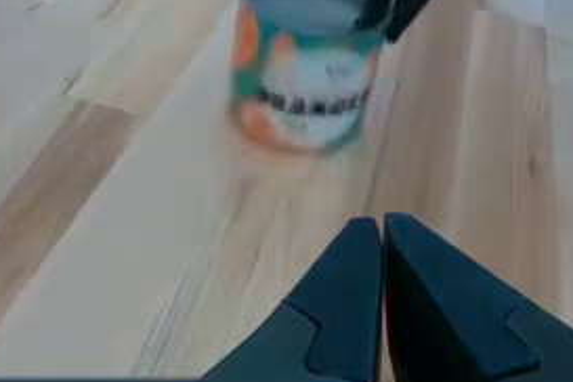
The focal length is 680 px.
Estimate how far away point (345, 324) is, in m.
0.069
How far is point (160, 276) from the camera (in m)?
0.230
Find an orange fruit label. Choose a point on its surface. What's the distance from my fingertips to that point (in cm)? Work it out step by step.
Where the fingertips would meet: at (378, 245), depth ≈ 11.0 cm
Orange fruit label: at (309, 57), depth ≈ 25.8 cm
Forward = object depth - fingertip depth = 25.8 - 11.0 = 14.8 cm
Right of the fingertips ≈ -1.2 cm
Down from the fingertips ≈ -4.5 cm
Total distance = sqrt(forward^2 + right^2 + down^2) = sqrt(14.8^2 + (-1.2)^2 + (-4.5)^2) = 15.5 cm
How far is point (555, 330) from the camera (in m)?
0.068
